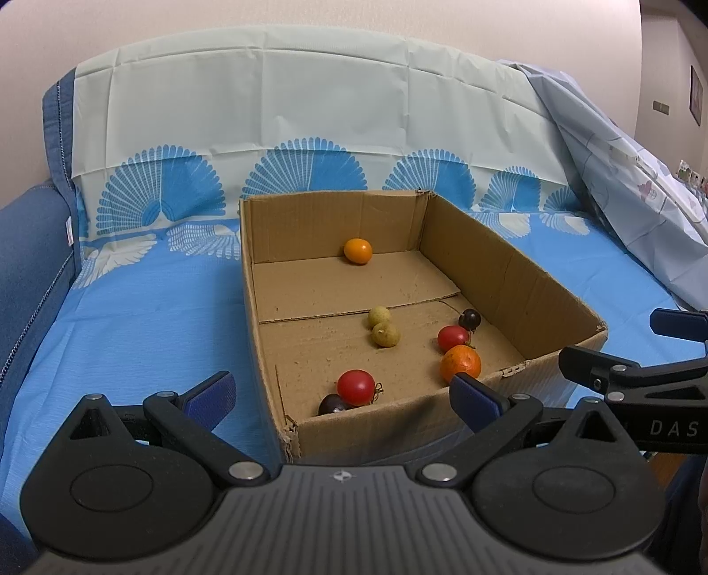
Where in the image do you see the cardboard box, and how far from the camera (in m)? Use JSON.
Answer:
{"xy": [509, 265], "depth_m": 0.342}

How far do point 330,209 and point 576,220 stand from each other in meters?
0.865

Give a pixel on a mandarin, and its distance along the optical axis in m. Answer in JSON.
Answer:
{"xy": [460, 363], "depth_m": 0.283}

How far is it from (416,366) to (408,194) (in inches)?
10.39

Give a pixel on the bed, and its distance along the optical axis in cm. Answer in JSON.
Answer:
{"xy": [133, 309], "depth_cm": 39.7}

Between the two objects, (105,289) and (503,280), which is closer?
(503,280)

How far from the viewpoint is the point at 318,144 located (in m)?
0.613

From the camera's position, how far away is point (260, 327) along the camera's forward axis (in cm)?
36.1

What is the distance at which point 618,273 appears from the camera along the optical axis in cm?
58.5

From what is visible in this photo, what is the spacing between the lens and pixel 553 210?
34.89 inches

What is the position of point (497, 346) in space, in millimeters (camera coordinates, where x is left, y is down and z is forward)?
(-176, 58, 348)

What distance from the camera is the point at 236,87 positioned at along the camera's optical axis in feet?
1.684

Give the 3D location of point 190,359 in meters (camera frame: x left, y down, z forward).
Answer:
(0.175, 0.072, 0.343)

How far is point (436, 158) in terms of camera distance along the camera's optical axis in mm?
705

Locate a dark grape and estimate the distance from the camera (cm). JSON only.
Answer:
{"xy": [333, 403], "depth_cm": 26.2}

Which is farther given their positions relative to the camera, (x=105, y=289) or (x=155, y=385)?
(x=105, y=289)

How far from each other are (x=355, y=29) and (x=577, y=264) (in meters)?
0.711

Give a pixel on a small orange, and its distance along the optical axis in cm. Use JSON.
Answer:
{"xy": [357, 250], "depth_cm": 46.5}

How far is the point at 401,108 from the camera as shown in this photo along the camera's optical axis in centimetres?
63.7

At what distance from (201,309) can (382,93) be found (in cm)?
56.7

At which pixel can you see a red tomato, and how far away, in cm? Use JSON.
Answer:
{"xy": [355, 385], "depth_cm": 27.0}

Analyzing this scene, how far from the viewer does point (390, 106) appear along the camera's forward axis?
2.066 feet

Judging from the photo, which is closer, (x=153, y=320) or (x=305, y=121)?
(x=153, y=320)
